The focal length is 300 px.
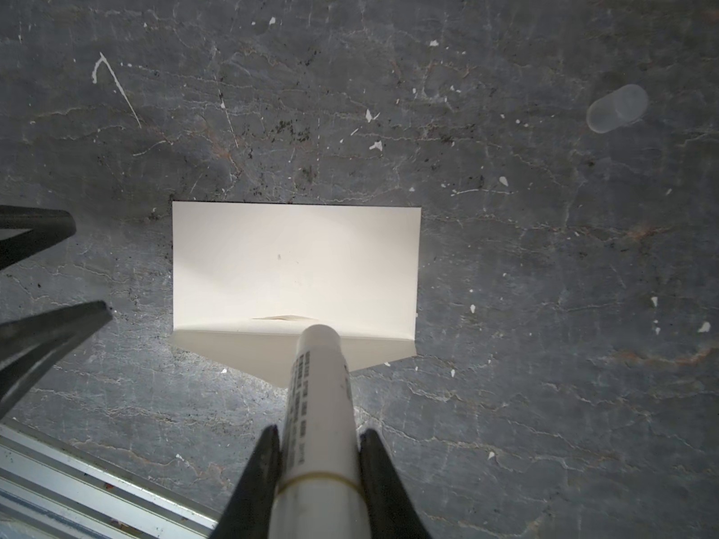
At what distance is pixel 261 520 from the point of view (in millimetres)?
56

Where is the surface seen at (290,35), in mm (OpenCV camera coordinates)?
(-60, -187, 252)

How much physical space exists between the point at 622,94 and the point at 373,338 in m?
0.259

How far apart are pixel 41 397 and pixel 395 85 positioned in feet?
1.392

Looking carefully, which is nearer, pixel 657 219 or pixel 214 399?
pixel 214 399

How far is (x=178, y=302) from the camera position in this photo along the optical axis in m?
0.258

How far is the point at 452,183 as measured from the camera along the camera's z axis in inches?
10.66

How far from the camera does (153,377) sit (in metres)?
0.261

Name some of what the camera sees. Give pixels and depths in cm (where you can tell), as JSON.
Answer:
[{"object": "clear cap", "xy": [617, 108]}, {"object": "letter", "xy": [280, 317], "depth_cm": 26.5}, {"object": "white glue stick", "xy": [320, 396], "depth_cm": 10.0}]

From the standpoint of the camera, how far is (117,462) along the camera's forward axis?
263 mm

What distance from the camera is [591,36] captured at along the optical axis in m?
0.272

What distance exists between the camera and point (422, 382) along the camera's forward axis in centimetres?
28.0

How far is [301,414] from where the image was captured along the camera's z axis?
0.307 ft

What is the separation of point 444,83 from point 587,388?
278mm

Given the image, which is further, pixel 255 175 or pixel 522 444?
pixel 522 444

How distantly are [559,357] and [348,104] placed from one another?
27.7cm

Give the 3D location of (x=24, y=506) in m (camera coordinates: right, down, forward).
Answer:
(-0.326, 0.218, 0.254)
